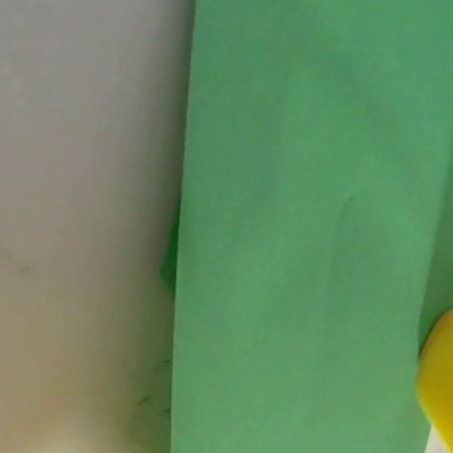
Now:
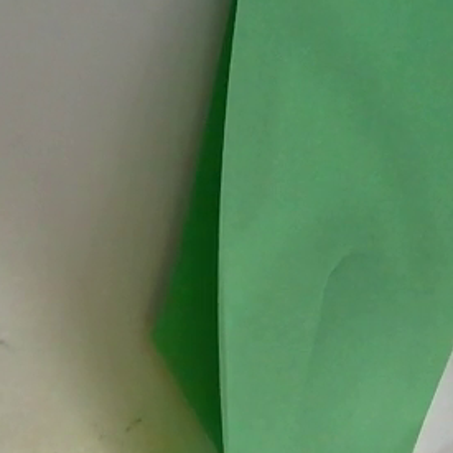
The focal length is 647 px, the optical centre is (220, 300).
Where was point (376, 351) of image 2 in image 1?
[409, 302]
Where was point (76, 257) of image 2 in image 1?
[94, 183]
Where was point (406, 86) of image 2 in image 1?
[423, 18]
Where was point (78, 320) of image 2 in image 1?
[99, 250]
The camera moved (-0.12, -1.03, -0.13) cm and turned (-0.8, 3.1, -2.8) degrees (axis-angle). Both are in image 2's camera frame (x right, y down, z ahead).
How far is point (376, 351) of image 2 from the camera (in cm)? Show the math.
Same point in image 1: (409, 302)
Lens distortion: small
Without the rotation = (409, 302) rotated by (0.8, -3.1, 2.8) degrees = (371, 301)
Parallax in y = 301 - 351 = -50 px
Pixels from centre = 301 - 300 = 1 px
Depth = (focal length × move down - pixels from centre × move ahead) / parallax = (647 × (-1.03) - 1 × (-0.13)) / (-50) = (-666.41 - (-0.13)) / (-50) = -666.28 / (-50) = 13.3 cm
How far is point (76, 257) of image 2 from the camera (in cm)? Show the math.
Same point in image 1: (94, 183)
Lens distortion: small
Without the rotation = (94, 183) rotated by (0.8, -3.1, 2.8) degrees = (63, 165)
Parallax in y = 165 - 257 = -92 px
Pixels from centre = 165 - 300 = -135 px
Depth = (focal length × move down - pixels from centre × move ahead) / parallax = (647 × (-1.03) - (-135) × (-0.13)) / (-92) = (-666.41 - 17.55) / (-92) = -683.96 / (-92) = 7.4 cm
